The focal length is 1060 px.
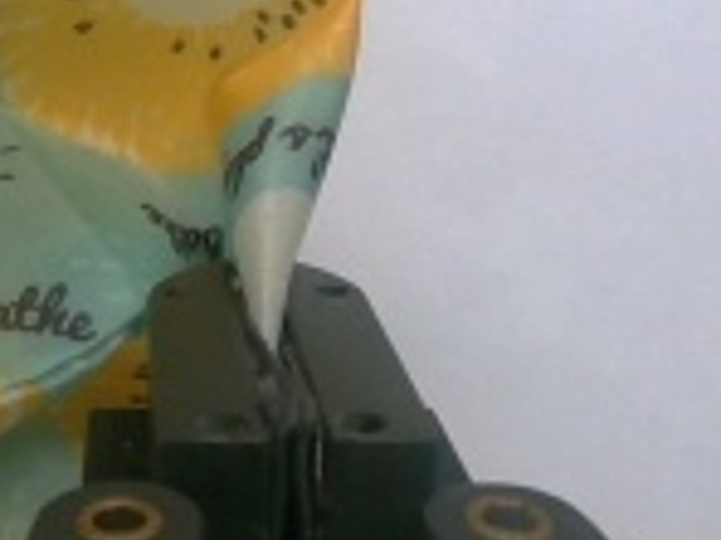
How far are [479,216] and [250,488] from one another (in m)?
0.097

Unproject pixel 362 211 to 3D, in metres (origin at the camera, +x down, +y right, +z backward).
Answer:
(-0.009, 0.000, -0.163)

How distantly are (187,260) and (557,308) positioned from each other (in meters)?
0.072

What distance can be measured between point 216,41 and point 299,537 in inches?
2.00

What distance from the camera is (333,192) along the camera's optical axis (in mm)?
163

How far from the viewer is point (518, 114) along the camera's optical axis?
17.7cm

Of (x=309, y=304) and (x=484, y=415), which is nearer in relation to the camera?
(x=309, y=304)

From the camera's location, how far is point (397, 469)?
3.10 inches

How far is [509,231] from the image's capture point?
0.548 ft

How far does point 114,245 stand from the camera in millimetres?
104

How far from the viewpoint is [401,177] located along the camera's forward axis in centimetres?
16.7

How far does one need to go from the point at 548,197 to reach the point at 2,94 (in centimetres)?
9.6

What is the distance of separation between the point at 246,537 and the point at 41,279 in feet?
0.110

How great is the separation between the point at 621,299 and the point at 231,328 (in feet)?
0.289

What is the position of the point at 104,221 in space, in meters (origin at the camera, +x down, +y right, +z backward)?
(-0.005, -0.026, -0.104)

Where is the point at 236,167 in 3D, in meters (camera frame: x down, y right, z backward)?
(-0.010, -0.012, -0.101)

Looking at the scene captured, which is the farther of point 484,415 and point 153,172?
point 484,415

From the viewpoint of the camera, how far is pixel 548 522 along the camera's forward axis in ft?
0.239

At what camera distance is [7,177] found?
9.7 cm

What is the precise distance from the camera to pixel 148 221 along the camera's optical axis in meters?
0.105
